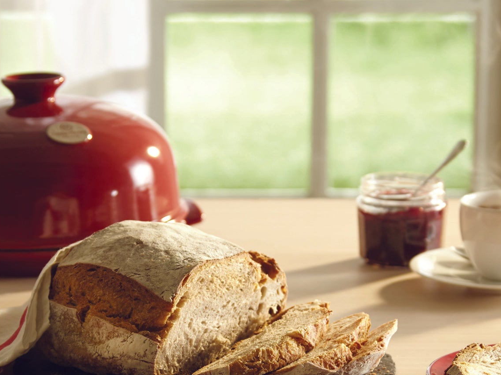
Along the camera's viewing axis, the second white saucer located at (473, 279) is 1.28 metres out.
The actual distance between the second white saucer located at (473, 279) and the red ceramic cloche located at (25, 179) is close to 0.45 metres.
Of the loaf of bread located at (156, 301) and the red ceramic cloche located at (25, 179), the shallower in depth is the loaf of bread.
